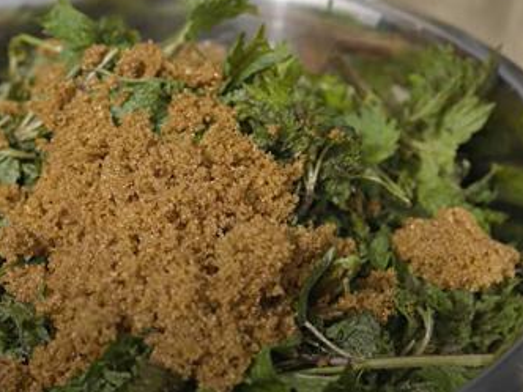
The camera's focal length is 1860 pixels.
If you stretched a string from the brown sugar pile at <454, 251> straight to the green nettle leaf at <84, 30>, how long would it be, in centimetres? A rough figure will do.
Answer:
Just about 16 centimetres.
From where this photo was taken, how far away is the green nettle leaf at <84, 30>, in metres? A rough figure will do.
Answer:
The green nettle leaf at <84, 30> sits about 0.70 metres away.
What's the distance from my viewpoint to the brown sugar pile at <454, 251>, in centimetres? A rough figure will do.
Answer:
Estimated at 66 centimetres.
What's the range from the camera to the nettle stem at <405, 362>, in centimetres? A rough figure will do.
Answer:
61 centimetres or so.
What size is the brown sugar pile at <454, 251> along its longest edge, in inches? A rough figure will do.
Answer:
Around 2 inches, longest side.
